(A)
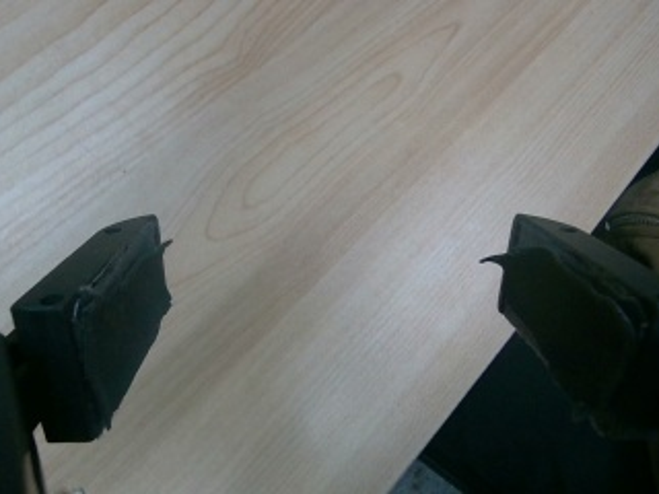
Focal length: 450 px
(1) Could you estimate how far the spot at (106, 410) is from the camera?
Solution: 7.4 centimeters
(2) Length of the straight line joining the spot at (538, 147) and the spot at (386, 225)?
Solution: 9.7 centimeters
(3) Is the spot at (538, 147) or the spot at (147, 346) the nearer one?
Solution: the spot at (147, 346)
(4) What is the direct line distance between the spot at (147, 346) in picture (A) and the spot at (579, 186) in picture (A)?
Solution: 23.3 centimeters
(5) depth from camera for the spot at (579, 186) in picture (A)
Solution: 24.2 centimeters
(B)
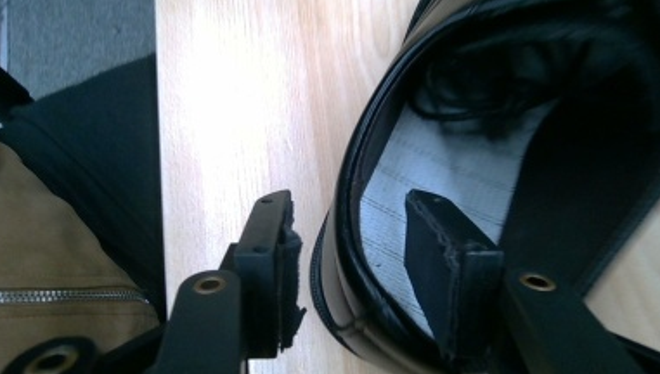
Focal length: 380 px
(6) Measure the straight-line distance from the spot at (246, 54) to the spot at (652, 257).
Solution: 22.6 centimeters
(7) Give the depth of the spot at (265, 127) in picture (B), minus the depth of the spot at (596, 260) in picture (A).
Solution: 11.8 centimeters
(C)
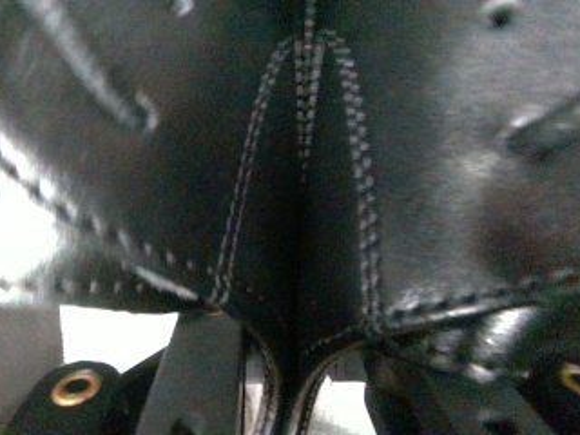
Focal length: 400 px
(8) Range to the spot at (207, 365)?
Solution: 6.0 centimeters
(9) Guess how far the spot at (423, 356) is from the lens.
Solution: 6.3 centimeters
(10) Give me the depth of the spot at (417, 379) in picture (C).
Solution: 6.1 centimeters
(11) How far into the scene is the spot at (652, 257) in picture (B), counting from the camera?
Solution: 17.9 centimeters
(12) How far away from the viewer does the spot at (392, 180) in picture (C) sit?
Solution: 6.8 centimeters
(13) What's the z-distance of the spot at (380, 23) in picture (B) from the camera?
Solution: 21.0 centimeters
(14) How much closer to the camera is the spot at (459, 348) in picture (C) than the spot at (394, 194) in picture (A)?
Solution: 15.4 centimeters
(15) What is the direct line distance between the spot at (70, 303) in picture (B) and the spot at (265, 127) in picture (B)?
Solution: 14.8 centimeters
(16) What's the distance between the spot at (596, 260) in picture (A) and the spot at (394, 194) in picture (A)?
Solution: 13.8 centimeters
